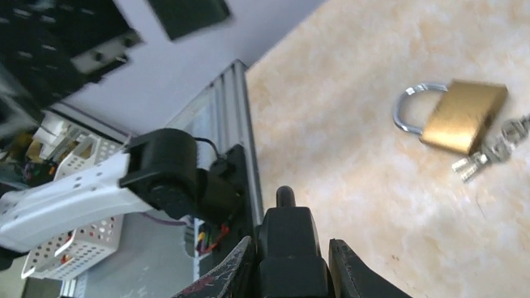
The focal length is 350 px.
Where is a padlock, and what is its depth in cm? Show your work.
Position in the image: (471, 103)
Endpoints: (437, 147), (456, 80)
Apparent size = √((456 - 437)² + (147 - 80)²) = 70 px
True size ≈ 6.6 cm
Depth = focal length · true size / apparent size = 350 · 6.6 / 70 = 33.0 cm
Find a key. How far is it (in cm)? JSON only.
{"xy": [497, 147], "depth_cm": 28.9}
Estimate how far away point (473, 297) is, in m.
0.262
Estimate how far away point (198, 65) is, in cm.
64.7
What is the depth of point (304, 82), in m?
0.497
